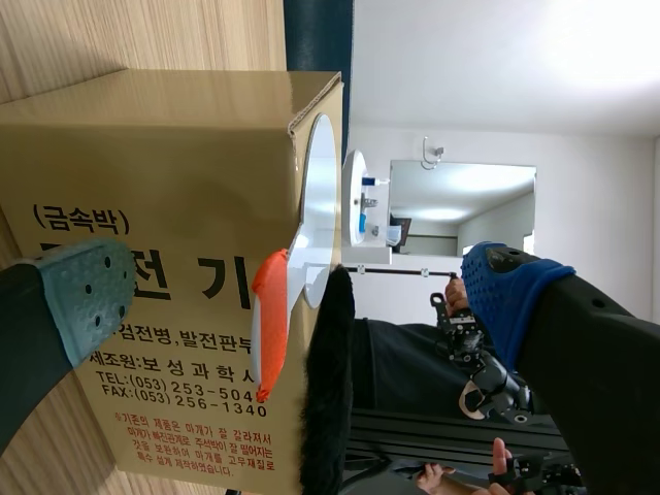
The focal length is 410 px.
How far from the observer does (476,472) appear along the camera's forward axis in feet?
2.565

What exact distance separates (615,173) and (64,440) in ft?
9.871

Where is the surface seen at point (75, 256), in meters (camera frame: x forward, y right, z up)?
(0.083, -0.054, -0.002)

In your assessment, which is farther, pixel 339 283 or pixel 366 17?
pixel 366 17

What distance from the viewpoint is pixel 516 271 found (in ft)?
0.290

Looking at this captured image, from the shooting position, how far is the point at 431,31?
5.456 ft

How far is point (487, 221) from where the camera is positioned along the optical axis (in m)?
2.989

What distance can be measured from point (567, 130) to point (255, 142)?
286.4 cm

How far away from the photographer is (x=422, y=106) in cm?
237.2

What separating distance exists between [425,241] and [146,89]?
9.599 feet

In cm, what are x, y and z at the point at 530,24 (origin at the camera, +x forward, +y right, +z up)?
(156.5, 76.2, 86.8)

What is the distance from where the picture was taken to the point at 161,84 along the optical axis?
0.162 m

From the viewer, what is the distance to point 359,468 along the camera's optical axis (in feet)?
2.701

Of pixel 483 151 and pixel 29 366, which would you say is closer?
pixel 29 366

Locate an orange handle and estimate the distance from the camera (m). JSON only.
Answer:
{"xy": [268, 321], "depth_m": 0.098}

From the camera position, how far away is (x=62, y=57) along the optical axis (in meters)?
0.159

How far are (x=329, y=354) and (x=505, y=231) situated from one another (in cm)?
291.7

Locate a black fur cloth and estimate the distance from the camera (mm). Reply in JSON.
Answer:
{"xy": [330, 392], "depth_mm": 153}

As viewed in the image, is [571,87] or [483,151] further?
[483,151]
